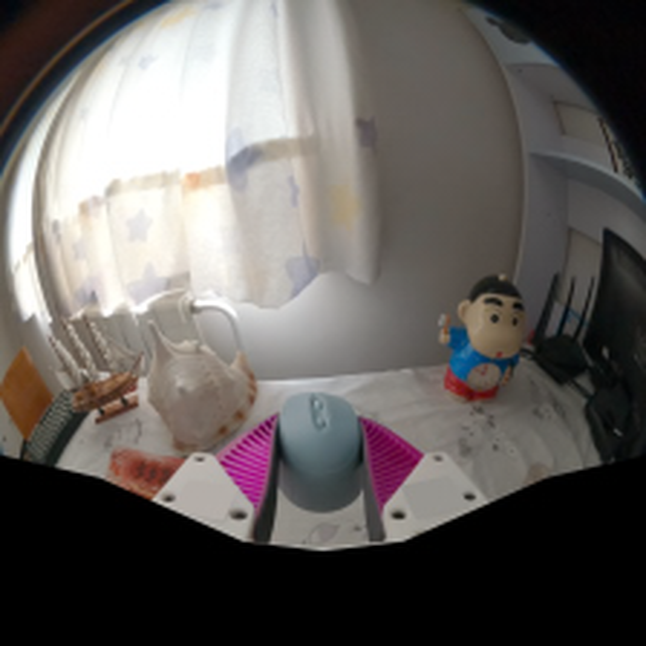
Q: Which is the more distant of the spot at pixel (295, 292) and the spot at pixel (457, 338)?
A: spot at pixel (295, 292)
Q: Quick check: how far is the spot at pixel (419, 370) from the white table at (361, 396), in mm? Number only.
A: 135
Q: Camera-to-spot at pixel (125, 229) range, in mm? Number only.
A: 436
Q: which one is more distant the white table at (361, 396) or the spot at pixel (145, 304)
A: spot at pixel (145, 304)
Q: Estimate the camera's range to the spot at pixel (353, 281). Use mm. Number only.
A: 642
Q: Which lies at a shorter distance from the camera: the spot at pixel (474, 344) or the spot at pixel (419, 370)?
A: spot at pixel (474, 344)
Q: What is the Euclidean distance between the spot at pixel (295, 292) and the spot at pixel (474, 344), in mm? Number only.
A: 353
